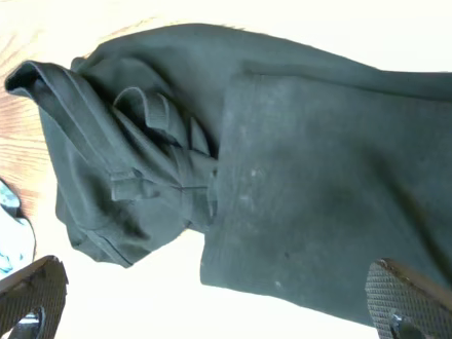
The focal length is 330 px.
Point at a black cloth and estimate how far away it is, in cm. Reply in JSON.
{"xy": [336, 163], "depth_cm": 21.7}
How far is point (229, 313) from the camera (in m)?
0.314
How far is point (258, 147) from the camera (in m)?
0.238
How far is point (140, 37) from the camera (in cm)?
27.6
